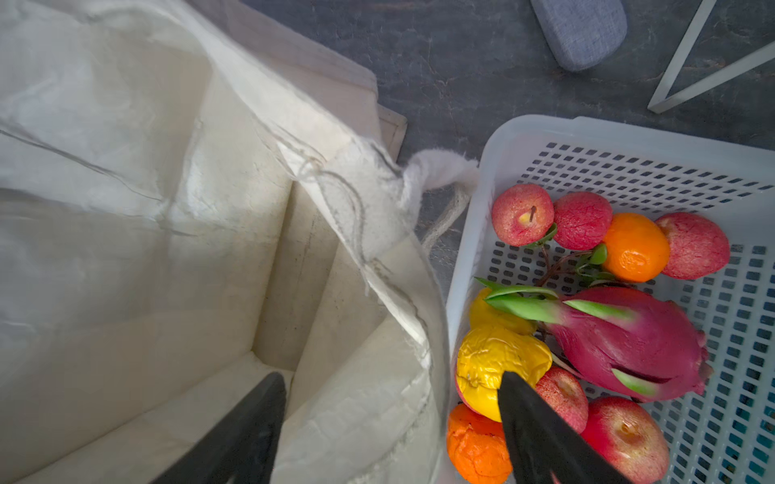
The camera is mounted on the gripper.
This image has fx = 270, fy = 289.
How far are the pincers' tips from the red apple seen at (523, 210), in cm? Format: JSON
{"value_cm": 21.2}

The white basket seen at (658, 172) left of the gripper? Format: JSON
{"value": false}

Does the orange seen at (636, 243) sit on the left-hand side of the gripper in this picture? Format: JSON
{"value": false}

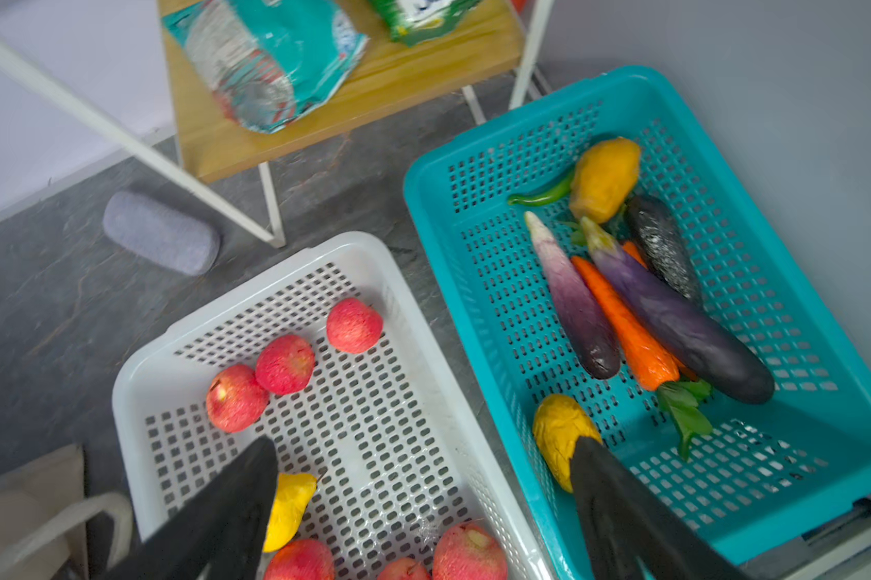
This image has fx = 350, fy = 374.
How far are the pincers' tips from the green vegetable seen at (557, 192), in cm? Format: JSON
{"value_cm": 35.5}

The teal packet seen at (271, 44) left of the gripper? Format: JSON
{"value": true}

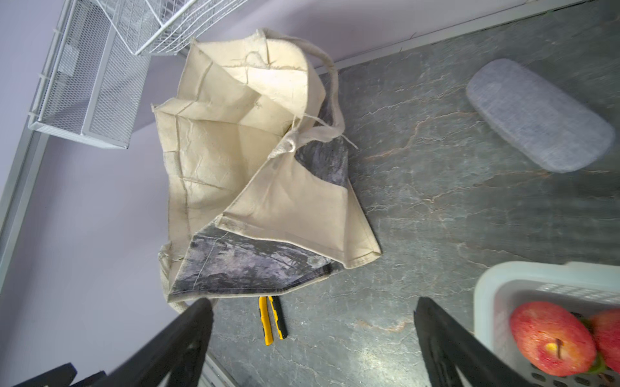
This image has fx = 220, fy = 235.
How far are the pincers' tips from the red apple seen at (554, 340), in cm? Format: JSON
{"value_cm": 24.9}

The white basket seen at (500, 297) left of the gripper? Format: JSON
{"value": false}

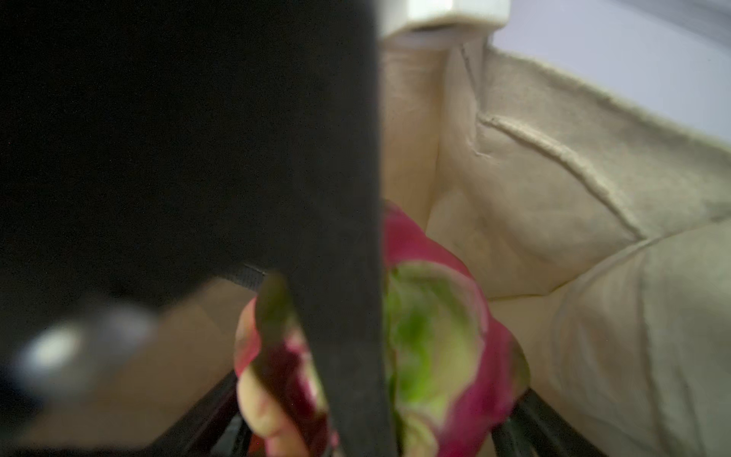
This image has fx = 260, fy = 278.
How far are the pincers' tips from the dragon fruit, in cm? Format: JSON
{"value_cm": 4.2}

